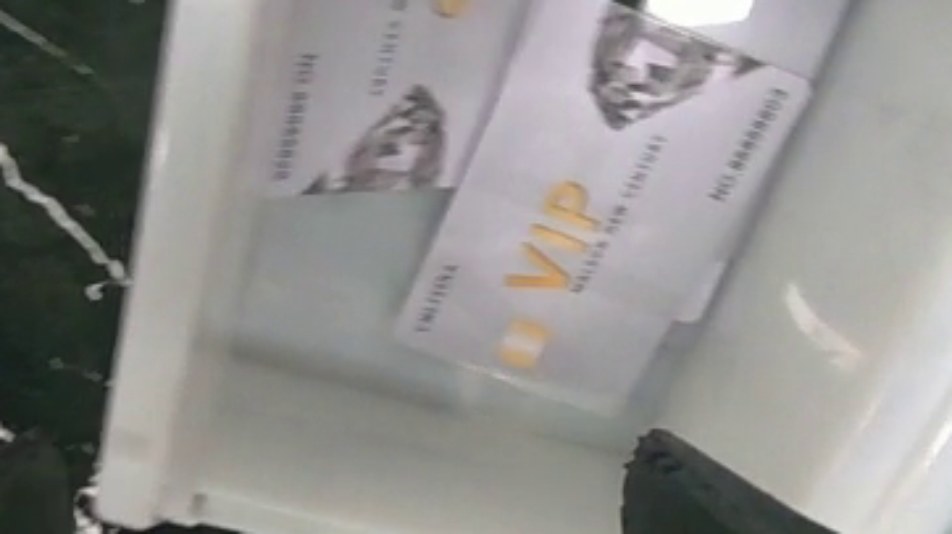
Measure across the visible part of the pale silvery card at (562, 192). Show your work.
Actual size ≈ 5.6 cm
Edge pixels: (476, 154), (719, 261)
Size in the image = √((719 − 476)² + (261 − 154)²) = 266 px
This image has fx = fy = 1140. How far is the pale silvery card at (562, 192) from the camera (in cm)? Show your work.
Depth = focal length × actual size ÷ size in the image = 1140 × 5.6 ÷ 266 = 24.0 cm
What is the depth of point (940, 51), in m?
0.174
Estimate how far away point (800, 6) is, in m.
0.209
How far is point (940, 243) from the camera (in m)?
0.159
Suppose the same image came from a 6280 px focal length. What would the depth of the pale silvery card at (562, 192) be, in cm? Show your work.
Depth = focal length × actual size ÷ size in the image = 6280 × 5.6 ÷ 266 = 132.2 cm
